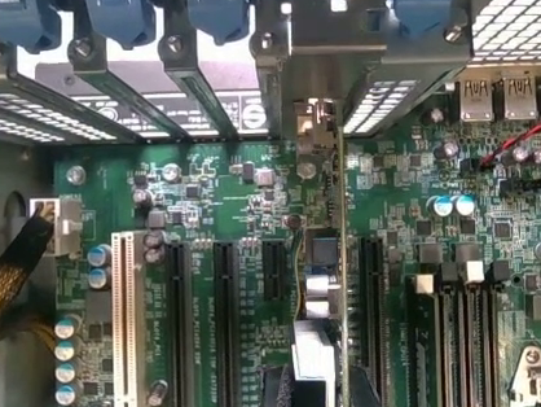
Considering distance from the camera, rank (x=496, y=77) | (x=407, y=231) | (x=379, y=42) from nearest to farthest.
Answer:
(x=379, y=42) → (x=496, y=77) → (x=407, y=231)

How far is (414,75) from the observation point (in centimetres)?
12.2

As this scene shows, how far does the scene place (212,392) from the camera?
0.219 m

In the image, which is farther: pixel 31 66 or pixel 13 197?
pixel 13 197

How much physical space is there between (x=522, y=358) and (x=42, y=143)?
0.220 meters

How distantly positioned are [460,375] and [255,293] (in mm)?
93

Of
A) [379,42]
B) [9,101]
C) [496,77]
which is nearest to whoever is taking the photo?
[379,42]

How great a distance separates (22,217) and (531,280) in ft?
0.709

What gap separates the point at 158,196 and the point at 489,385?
0.532 feet

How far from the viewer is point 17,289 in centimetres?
15.8

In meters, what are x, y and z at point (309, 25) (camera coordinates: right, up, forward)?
(0.008, 0.038, 0.107)

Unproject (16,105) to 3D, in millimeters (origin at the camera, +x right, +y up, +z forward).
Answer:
(-71, 27, 142)

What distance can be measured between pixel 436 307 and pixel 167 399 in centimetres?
11.8

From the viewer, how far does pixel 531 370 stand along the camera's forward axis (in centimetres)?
21.4

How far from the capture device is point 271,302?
22.0 cm

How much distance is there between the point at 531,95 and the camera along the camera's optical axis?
0.663 feet

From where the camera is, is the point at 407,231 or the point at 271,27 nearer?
the point at 271,27

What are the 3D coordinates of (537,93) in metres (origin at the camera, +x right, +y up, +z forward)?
(0.110, 0.045, 0.206)

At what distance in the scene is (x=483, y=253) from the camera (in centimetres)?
21.8

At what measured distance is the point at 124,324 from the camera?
209 millimetres

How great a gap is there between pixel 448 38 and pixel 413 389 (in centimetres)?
15.9

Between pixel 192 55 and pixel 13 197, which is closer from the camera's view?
pixel 192 55

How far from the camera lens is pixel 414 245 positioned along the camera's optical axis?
0.718 ft
